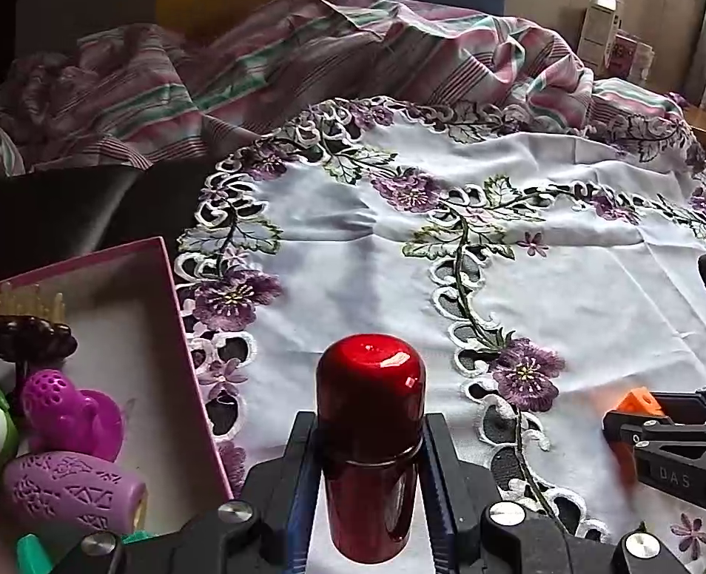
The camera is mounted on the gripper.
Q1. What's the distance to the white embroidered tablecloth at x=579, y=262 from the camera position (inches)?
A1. Roughly 13.9 inches.

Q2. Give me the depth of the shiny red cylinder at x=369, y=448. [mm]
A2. 98 millimeters.

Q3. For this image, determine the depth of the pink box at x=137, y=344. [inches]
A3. 9.5 inches.

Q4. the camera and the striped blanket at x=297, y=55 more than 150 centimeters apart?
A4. no

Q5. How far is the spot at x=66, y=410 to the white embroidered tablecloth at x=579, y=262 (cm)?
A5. About 37.6 centimeters.

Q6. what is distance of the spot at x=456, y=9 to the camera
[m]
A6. About 0.787 meters.

